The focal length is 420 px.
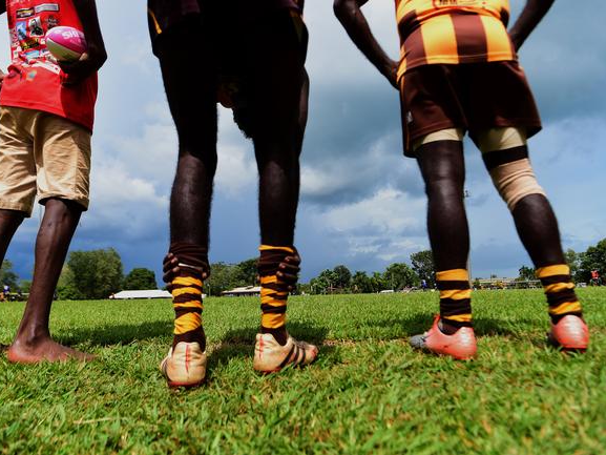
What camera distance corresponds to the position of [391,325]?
3737 mm

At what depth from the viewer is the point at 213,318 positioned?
5645mm

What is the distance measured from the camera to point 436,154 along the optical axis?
2.34m

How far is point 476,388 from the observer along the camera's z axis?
1.55m

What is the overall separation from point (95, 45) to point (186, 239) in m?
1.92

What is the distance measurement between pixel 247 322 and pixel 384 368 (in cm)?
307

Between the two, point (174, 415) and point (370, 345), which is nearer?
point (174, 415)

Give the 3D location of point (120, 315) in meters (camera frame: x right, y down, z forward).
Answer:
(-3.19, 1.54, 7.32)

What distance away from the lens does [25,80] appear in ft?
10.1

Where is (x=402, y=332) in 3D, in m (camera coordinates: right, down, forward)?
(0.77, 0.81, 3.17)

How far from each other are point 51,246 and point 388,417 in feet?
8.42

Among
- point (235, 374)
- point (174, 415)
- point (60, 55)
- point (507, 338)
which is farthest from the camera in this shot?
point (60, 55)

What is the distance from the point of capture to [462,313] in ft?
7.05

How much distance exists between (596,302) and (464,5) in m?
5.13

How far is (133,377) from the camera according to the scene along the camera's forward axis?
2258 millimetres

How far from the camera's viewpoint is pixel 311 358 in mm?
2247

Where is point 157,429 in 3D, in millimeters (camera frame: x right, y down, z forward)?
(-533, 738, 1529)

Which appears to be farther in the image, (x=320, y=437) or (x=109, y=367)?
(x=109, y=367)

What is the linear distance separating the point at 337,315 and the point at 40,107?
3937mm

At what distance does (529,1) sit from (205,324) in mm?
4170

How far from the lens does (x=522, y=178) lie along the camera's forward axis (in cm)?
237

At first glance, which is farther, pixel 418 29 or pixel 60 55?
pixel 60 55

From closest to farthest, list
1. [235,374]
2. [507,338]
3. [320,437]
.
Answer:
[320,437] < [235,374] < [507,338]
